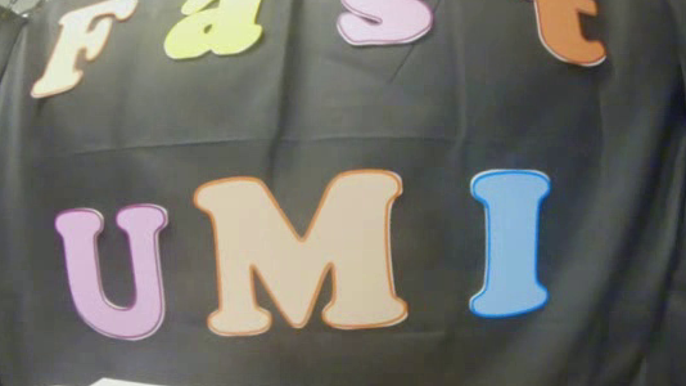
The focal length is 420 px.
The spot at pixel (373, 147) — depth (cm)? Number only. 69.8
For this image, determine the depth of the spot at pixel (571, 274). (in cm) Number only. 67.1
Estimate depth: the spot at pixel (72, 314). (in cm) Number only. 70.8
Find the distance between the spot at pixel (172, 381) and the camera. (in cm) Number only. 68.4
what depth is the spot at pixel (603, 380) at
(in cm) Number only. 65.1
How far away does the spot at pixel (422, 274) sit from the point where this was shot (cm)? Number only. 68.1
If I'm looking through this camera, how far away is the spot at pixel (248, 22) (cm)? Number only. 75.0
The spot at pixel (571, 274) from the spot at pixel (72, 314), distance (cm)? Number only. 101.9
